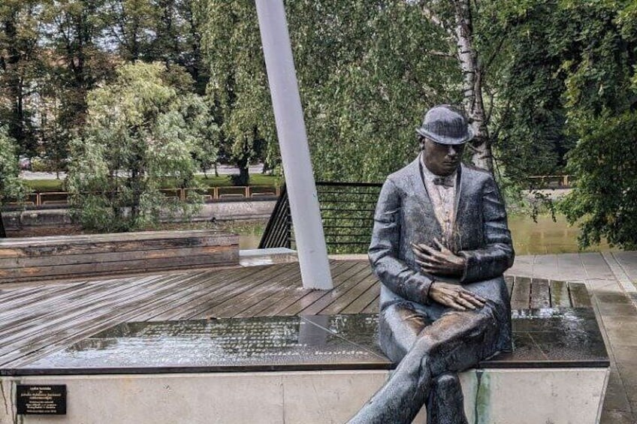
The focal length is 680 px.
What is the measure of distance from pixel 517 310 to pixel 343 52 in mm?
8279

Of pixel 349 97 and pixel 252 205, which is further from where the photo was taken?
pixel 252 205

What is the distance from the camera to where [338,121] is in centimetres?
1239

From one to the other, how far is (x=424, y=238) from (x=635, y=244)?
773 cm

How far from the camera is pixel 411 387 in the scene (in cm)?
293

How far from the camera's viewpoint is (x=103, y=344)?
415 centimetres

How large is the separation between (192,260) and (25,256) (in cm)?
191

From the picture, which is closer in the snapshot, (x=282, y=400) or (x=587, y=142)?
(x=282, y=400)

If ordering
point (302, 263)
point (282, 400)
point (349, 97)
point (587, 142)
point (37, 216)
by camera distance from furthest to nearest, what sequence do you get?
point (37, 216)
point (349, 97)
point (587, 142)
point (302, 263)
point (282, 400)

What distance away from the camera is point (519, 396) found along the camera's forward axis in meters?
3.38

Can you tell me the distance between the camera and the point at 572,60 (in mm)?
9227

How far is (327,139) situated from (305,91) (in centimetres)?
103

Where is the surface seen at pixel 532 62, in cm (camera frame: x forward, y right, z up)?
(967, 307, 214)

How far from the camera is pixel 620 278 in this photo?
8.00m

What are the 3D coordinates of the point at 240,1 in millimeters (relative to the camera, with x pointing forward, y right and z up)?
(13711, -1591, 4278)

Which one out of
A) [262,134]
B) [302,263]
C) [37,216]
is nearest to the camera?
[302,263]

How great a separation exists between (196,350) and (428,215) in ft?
4.97

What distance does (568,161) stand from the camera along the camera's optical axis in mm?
9945

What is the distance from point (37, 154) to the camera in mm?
30641

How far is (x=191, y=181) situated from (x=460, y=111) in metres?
21.9

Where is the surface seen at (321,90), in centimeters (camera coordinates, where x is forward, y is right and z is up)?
(1255, 6, 226)

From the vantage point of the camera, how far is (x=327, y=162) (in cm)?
1297
